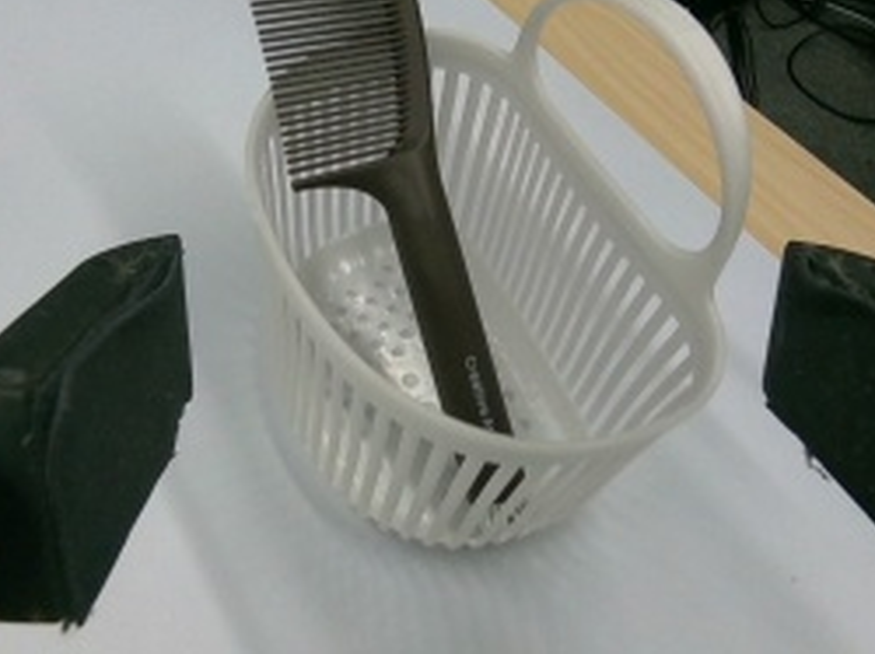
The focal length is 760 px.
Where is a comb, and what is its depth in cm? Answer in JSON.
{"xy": [348, 40], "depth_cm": 21.1}
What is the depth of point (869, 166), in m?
1.338
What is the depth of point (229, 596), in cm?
21.6
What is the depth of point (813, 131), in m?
1.382
